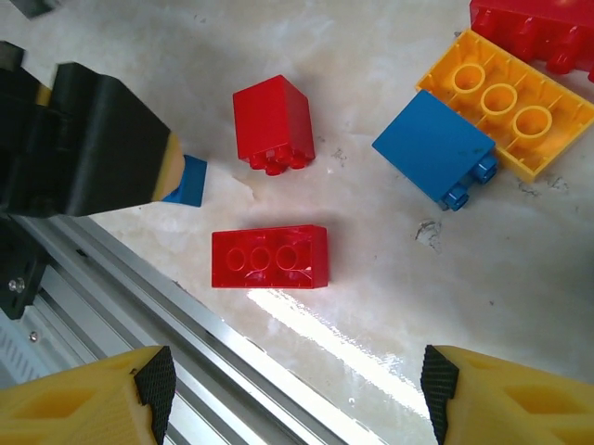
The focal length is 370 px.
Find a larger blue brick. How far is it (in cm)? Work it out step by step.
Pixel: (432, 148)
Edge pixels: (412, 182), (467, 121)
Span in pixels = sqrt((467 - 412)**2 + (182 - 121)**2) = 82 px
Real span ~ 3.2 cm
Distance = focal length * real span / span in pixels = 370 * 3.2 / 82 = 14.4 cm
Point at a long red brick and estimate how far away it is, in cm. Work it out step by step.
Pixel: (269, 258)
Edge pixels: (211, 256), (329, 256)
Span in pixels = 329 - 211 = 118 px
Real span ~ 6.7 cm
Distance = focal length * real span / span in pixels = 370 * 6.7 / 118 = 21.0 cm
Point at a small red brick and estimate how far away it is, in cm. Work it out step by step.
Pixel: (272, 123)
Edge pixels: (268, 80), (278, 173)
Span in pixels = sqrt((278 - 268)**2 + (173 - 80)**2) = 94 px
Real span ~ 5.0 cm
Distance = focal length * real span / span in pixels = 370 * 5.0 / 94 = 19.7 cm
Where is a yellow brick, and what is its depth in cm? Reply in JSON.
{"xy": [506, 102], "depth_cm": 15.0}
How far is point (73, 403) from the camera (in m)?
0.069
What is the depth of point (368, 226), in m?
0.190
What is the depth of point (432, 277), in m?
0.174
